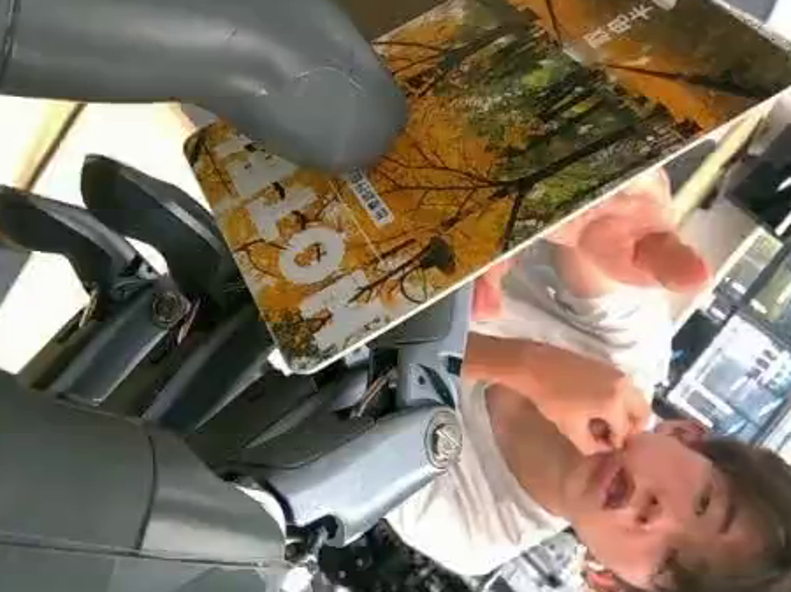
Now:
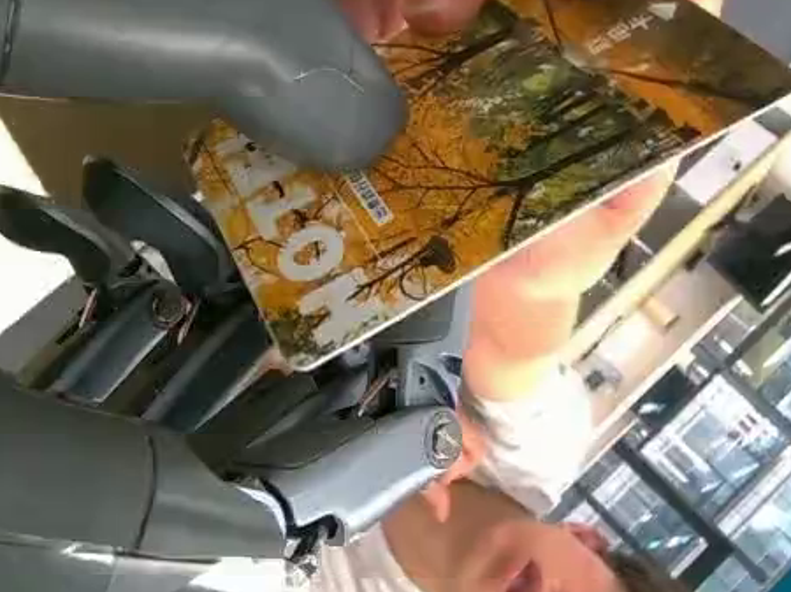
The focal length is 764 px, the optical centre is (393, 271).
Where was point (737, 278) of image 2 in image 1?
[754, 210]
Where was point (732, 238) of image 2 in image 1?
[744, 173]
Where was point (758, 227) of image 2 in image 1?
[769, 159]
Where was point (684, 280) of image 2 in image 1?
[702, 219]
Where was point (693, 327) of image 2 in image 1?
[711, 270]
